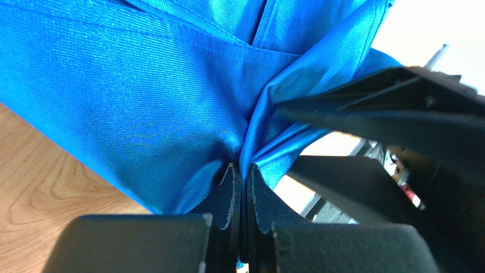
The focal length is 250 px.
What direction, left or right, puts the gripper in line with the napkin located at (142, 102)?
Should be left.
